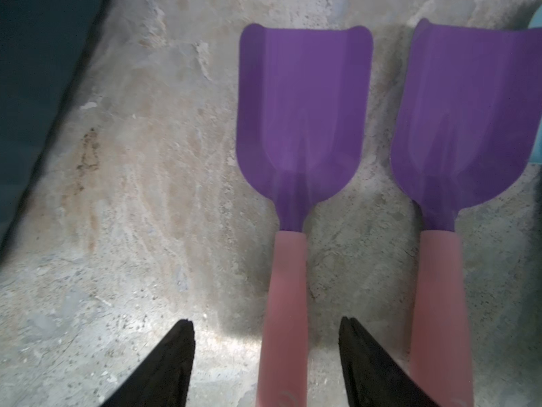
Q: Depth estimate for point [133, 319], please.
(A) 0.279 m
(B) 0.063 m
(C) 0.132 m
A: (C)
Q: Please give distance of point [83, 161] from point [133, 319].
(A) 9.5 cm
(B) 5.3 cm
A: (A)
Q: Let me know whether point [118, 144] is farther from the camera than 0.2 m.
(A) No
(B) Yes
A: (A)
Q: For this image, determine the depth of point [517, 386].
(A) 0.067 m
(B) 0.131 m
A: (B)
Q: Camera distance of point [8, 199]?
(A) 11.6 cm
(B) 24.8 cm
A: (A)
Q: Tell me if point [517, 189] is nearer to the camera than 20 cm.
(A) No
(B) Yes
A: (B)
